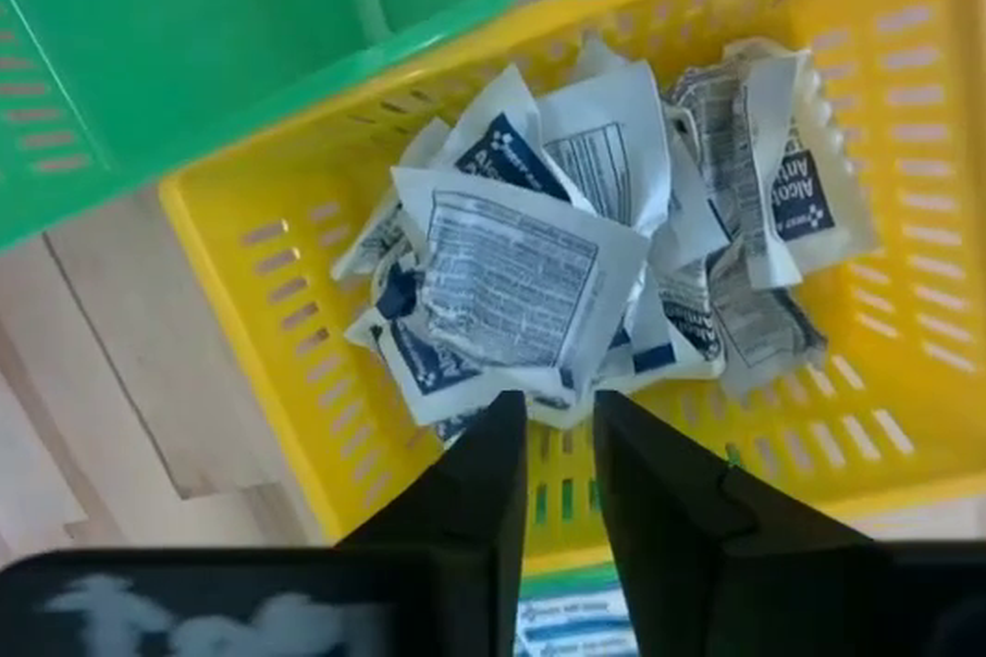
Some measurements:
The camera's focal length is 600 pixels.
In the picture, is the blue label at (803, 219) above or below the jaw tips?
Above.

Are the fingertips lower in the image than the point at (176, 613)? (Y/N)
N.

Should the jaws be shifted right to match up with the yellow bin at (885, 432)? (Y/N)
Y.

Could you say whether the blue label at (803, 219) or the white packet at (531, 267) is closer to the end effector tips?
The white packet.

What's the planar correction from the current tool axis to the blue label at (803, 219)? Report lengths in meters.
Right: 0.06m / up: 0.03m.

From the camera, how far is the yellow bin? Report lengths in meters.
0.14m.

